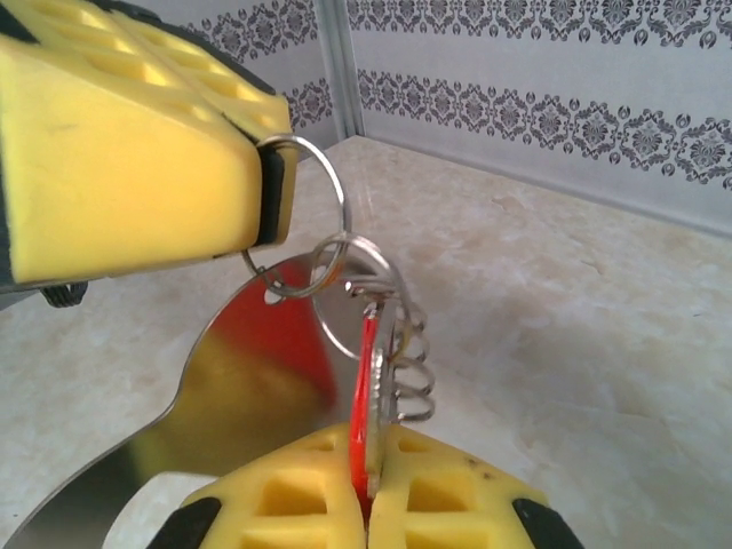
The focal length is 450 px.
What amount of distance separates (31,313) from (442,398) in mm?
507

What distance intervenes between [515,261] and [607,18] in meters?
0.276

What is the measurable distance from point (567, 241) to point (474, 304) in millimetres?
146

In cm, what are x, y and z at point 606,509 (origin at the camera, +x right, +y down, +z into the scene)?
(15.3, 14.6, 28.3)

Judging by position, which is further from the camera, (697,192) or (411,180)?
(411,180)

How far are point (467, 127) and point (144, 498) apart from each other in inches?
24.31

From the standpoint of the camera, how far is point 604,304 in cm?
41.8

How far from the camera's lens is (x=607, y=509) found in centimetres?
28.3

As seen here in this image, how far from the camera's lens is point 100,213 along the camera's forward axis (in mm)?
64

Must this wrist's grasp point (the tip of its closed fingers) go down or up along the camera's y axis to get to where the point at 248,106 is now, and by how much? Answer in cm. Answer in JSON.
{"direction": "up", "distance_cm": 6.6}

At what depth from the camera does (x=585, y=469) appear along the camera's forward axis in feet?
0.998

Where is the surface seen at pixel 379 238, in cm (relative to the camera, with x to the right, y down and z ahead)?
(1.6, -5.1, 55.8)

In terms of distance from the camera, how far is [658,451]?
306mm

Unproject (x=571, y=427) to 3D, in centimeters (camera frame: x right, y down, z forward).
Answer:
(15.1, 10.9, 33.0)

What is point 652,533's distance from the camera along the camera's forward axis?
0.883 ft

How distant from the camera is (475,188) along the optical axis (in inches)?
24.45

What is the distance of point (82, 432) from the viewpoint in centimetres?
39.1

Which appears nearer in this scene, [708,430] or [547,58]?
[708,430]

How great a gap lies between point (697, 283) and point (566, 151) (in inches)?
9.51

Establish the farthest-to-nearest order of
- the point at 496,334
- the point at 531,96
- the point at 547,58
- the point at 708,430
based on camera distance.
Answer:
1. the point at 531,96
2. the point at 547,58
3. the point at 496,334
4. the point at 708,430

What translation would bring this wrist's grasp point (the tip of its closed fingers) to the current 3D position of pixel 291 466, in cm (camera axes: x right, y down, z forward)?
(-1.3, -0.5, -2.0)

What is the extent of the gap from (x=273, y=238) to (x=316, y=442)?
38mm

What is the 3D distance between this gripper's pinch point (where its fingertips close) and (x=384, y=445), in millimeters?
15

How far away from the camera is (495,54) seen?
0.591 metres

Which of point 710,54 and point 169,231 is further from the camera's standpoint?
point 710,54

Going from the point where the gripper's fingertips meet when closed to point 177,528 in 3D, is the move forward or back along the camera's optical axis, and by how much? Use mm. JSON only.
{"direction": "back", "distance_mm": 36}

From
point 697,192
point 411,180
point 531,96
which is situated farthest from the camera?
point 411,180
